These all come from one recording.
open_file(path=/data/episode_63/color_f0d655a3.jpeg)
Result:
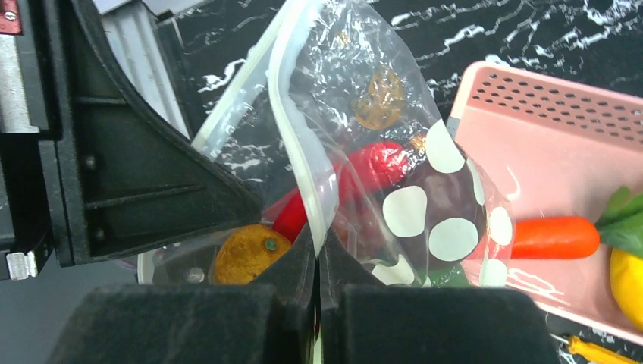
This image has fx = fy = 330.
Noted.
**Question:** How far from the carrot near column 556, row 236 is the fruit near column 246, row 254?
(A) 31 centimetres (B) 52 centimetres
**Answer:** A

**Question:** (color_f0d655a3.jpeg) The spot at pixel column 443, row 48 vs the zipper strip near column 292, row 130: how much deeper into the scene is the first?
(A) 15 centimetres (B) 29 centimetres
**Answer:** B

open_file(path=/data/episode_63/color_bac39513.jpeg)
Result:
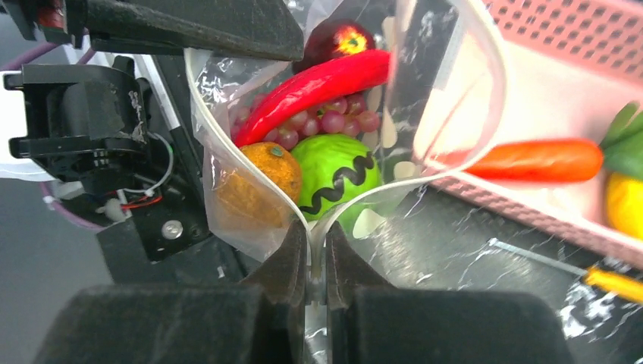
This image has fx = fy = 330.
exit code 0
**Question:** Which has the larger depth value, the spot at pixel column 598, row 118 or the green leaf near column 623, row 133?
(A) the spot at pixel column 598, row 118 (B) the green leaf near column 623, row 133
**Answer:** A

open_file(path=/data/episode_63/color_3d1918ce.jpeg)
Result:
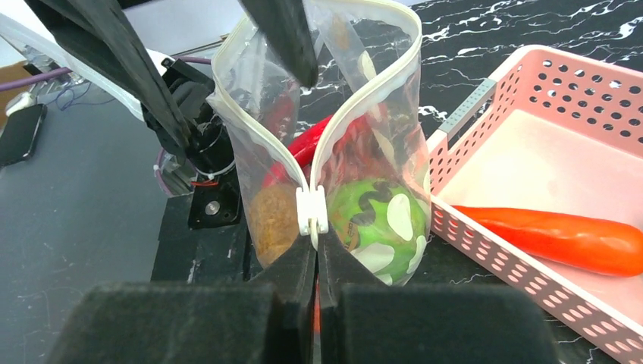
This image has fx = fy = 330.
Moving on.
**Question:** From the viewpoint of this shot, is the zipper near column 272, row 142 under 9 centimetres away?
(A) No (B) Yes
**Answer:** A

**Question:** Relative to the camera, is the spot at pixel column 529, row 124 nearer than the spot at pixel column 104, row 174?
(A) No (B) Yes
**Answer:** B

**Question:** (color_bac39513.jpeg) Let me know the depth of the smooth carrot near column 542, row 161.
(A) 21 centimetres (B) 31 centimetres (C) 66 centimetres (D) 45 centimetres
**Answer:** B

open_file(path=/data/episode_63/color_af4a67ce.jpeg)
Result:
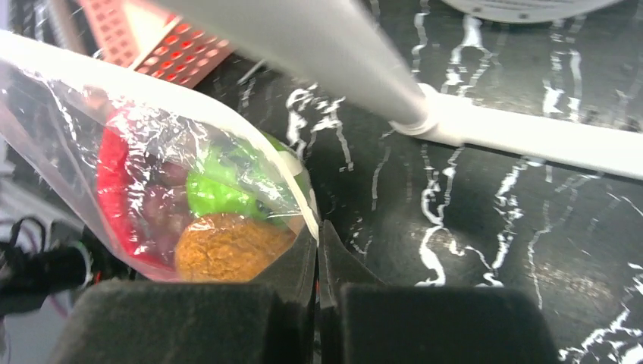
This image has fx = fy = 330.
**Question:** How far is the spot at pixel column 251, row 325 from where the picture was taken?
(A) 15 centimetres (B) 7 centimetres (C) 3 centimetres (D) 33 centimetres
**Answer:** C

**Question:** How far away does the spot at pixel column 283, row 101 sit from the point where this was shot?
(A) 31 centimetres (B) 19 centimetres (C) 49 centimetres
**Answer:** A

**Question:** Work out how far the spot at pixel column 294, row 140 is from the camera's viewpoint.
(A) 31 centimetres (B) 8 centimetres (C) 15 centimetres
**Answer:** A

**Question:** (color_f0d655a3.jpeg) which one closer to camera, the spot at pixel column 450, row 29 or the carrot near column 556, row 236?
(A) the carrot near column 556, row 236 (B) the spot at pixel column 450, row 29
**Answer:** A

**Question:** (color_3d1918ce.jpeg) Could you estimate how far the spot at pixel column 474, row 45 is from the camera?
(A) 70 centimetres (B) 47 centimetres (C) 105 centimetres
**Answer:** B

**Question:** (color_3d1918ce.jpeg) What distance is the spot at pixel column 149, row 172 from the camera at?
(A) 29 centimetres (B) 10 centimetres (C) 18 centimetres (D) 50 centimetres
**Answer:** D

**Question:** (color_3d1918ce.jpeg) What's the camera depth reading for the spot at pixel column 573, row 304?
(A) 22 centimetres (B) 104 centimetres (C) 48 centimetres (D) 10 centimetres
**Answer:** A

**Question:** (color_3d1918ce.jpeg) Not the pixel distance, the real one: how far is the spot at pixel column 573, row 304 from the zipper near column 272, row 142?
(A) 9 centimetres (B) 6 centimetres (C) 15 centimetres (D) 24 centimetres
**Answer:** D

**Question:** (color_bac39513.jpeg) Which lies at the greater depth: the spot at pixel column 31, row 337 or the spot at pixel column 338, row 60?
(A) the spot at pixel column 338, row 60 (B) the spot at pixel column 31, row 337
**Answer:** B

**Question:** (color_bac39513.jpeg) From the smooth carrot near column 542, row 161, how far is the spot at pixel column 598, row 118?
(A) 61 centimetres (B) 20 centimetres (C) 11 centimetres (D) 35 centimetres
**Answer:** C

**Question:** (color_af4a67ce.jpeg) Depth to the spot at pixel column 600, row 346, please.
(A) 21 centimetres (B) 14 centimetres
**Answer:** A

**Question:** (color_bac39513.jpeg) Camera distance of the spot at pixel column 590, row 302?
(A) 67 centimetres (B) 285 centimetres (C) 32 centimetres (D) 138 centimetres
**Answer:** C

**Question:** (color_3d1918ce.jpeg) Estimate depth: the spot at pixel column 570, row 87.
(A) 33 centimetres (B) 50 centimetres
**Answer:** A

